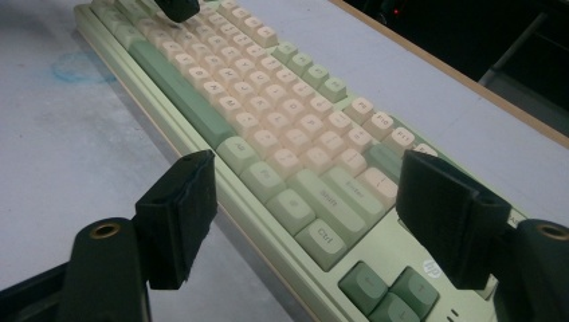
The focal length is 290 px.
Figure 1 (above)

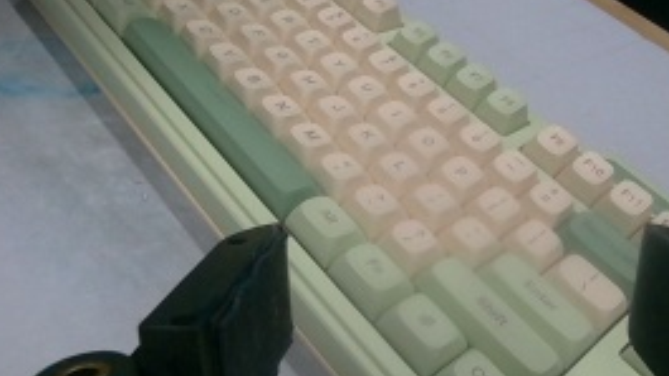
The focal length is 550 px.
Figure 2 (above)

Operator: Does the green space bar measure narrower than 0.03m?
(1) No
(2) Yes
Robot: 2
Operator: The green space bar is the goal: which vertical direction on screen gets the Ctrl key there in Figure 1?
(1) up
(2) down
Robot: 1
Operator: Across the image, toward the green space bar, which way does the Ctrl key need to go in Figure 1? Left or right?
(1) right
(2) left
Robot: 2
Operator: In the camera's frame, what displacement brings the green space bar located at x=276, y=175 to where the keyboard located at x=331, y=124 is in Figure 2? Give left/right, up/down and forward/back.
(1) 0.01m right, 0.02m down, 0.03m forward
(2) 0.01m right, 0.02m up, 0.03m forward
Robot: 2
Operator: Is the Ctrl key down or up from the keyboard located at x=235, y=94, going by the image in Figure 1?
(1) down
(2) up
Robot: 1
